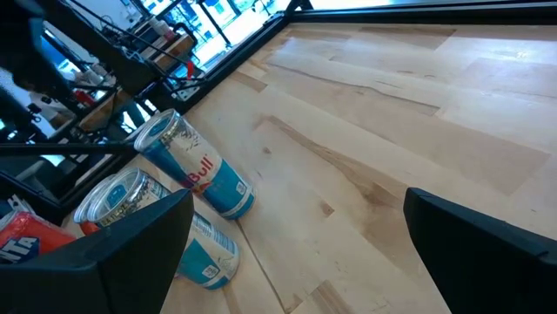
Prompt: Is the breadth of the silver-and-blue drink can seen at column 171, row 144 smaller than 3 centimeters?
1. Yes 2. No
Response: 2

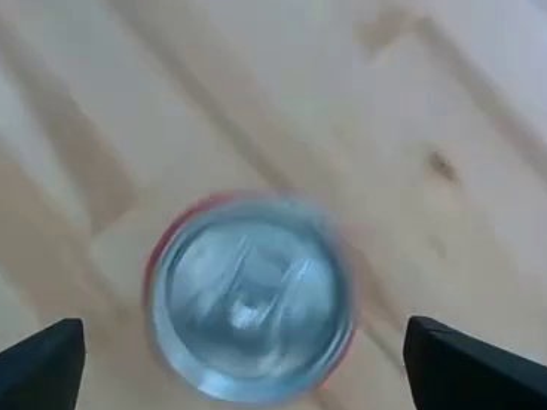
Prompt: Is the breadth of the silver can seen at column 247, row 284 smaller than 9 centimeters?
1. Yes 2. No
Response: 1

